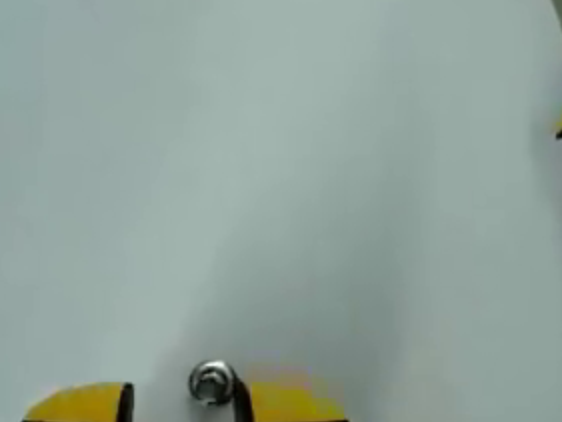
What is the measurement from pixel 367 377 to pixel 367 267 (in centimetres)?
5.2

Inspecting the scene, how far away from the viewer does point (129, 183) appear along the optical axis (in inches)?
7.98

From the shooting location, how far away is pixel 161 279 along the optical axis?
18.8 centimetres

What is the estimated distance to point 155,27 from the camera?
24.1 centimetres

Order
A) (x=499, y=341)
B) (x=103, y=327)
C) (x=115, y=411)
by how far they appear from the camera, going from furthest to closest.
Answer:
(x=499, y=341) > (x=103, y=327) > (x=115, y=411)

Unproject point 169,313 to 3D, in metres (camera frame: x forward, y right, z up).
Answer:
(0.183, -0.049, -0.047)

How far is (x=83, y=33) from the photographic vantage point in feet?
0.770

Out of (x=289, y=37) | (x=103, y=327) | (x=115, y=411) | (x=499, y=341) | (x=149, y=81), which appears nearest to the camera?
(x=115, y=411)

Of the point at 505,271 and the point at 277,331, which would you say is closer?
the point at 277,331

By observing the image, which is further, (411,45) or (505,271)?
(411,45)

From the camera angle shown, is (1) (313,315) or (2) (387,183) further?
(2) (387,183)

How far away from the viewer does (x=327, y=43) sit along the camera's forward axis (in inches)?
9.84

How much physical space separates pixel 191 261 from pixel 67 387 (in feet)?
0.277

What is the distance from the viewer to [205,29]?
9.59 inches

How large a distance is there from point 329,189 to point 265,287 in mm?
59

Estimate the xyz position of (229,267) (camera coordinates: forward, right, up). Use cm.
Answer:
(19.5, -2.4, -2.6)

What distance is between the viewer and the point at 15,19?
0.236 meters

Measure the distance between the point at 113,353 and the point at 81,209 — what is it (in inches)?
2.93

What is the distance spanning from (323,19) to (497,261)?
181 millimetres

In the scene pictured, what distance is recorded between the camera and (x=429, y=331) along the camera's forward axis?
195 mm

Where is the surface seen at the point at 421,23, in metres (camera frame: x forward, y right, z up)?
(0.269, 0.106, 0.128)

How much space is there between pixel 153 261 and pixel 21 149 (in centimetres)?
10.3

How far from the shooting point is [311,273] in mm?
198
